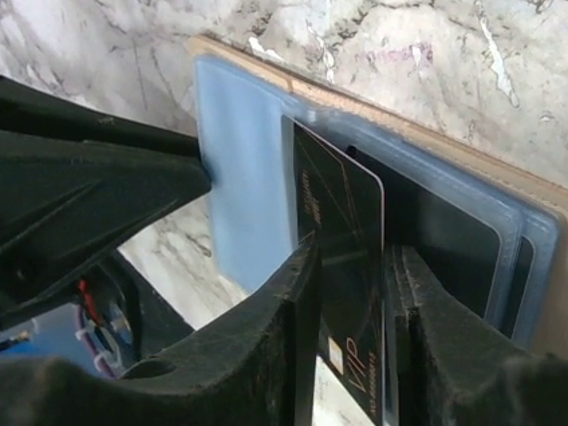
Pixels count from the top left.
**Compare the surface at x=547, y=125 with the card at x=339, y=201: which one is closer to the camera?**
surface at x=547, y=125

**what depth is the surface at x=94, y=283 at
(Unit: m) Digits only.**
0.433

**When you look at this photo, can you tell me which of the two, the surface at x=272, y=298 or the surface at x=180, y=146, is positioned farther away from the camera that took it?**
surface at x=180, y=146

**What's the depth to the surface at x=221, y=247 in m? Digits only.**
0.238

**Say which is nearer to the lens: the surface at x=233, y=361 or the surface at x=261, y=126.**
surface at x=233, y=361

**Estimate how far the surface at x=180, y=146 lies from the card at x=339, y=201 in the physical scene. (Unit: m) Digits only.**
0.089

**how far between the surface at x=272, y=298 and the surface at x=547, y=125
(Unit: m) Digits only.**
0.065

